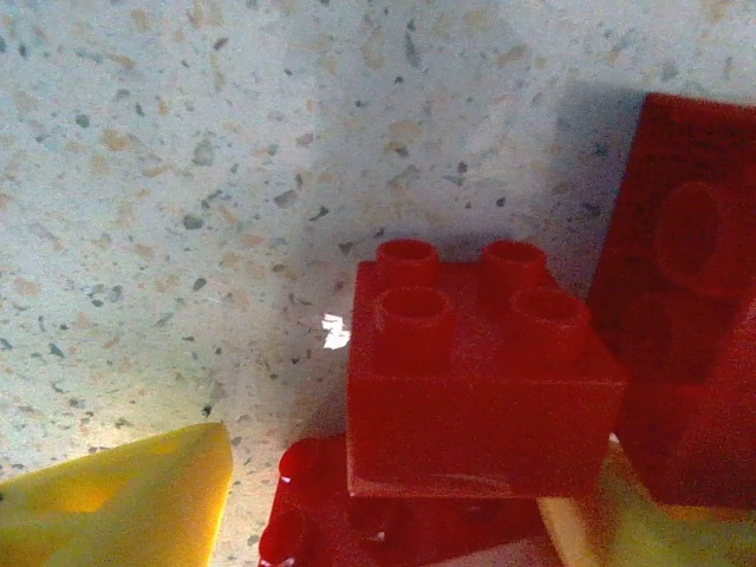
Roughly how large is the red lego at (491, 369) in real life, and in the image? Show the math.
Actual size ≈ 3.0 cm
Endpoints: (349, 367), (623, 371)
Apparent size = √((623 - 349)² + (371 - 367)²) = 274 px
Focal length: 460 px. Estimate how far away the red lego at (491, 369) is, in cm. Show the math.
Distance from the camera = focal length · actual size / apparent size = 460 · 3.0 / 274 = 5.0 cm
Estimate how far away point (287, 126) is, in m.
0.068
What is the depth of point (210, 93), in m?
0.066
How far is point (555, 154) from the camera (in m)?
0.070
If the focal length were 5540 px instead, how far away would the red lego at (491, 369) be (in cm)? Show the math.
Distance from the camera = focal length · actual size / apparent size = 5540 · 3.0 / 274 = 60.7 cm
